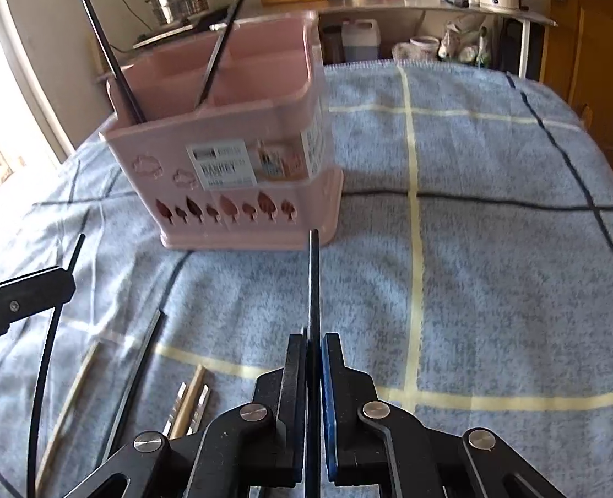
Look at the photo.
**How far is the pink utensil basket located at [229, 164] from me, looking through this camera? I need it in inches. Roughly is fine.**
8in.

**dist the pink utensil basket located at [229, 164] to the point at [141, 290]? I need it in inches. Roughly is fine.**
5in.

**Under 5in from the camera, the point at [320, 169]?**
No.

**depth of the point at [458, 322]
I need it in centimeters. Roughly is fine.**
17cm.

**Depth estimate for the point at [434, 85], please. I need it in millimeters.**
384mm.

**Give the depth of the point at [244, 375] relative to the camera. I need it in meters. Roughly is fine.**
0.18m.

